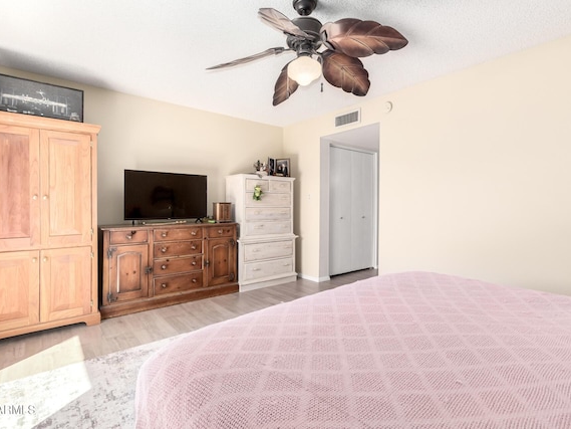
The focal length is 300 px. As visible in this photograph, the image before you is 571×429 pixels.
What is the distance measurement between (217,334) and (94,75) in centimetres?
330

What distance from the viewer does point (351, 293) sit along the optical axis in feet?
5.00

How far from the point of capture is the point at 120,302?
316 centimetres

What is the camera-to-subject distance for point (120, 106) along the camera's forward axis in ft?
11.8

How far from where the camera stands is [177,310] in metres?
3.32

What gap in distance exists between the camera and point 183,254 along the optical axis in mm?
3590

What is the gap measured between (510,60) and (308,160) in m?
2.71

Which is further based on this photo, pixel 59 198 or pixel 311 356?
pixel 59 198

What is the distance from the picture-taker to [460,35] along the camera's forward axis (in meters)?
2.36

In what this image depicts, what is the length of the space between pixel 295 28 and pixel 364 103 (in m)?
2.40

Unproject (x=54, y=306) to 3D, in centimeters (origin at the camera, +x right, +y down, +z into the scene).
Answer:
(-213, 85, 273)

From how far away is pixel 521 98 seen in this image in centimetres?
261

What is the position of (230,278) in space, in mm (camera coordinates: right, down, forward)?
(-745, 870, 4005)

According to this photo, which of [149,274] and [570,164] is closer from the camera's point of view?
[570,164]

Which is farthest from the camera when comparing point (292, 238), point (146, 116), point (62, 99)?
point (292, 238)

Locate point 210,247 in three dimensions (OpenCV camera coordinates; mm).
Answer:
(-971, 429, 3828)

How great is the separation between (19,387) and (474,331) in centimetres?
264

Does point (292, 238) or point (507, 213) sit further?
point (292, 238)

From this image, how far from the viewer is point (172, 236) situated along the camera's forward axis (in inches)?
138

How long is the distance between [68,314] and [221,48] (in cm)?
282

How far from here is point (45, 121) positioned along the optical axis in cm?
262

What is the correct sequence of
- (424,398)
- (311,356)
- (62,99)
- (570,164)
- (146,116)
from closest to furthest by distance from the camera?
(424,398) < (311,356) < (570,164) < (62,99) < (146,116)

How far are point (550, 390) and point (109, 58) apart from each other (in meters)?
3.60
